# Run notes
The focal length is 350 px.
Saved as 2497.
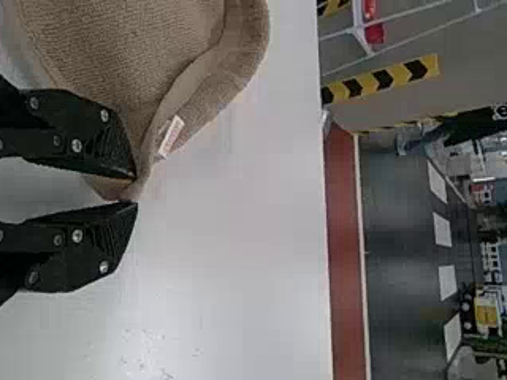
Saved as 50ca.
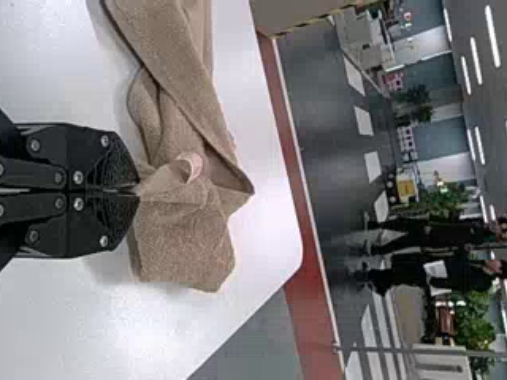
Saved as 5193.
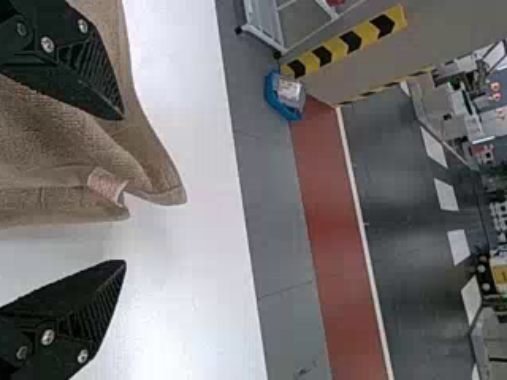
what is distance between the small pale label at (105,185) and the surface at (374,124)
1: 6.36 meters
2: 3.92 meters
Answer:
2
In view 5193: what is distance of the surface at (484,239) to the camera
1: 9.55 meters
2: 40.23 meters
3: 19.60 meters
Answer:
1
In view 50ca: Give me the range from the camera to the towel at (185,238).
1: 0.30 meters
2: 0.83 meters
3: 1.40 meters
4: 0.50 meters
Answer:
1
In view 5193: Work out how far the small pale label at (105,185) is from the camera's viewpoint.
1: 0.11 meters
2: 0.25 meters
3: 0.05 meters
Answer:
2
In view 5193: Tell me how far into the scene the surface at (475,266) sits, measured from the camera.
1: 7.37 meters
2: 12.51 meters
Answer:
1
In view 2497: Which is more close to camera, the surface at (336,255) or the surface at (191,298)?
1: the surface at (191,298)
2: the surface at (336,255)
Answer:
1
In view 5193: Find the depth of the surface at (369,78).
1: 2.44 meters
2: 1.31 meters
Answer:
1
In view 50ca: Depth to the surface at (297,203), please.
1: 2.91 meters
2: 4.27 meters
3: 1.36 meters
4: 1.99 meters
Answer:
1
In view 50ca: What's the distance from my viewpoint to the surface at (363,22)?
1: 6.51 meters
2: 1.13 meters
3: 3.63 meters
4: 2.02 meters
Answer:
1
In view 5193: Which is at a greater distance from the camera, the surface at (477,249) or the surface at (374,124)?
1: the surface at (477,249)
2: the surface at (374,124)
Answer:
1
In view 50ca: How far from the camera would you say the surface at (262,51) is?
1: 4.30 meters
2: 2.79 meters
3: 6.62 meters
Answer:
2
